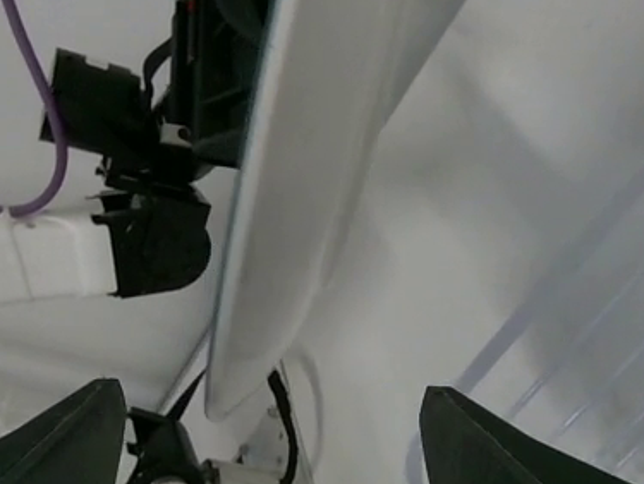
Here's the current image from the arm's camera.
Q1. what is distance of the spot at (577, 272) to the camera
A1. about 0.409 meters

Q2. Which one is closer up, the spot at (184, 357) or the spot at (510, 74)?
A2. the spot at (510, 74)

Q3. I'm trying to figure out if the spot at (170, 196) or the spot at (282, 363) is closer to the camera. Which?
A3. the spot at (170, 196)

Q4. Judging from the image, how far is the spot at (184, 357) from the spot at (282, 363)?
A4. about 0.293 meters

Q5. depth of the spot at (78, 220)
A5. about 0.415 meters

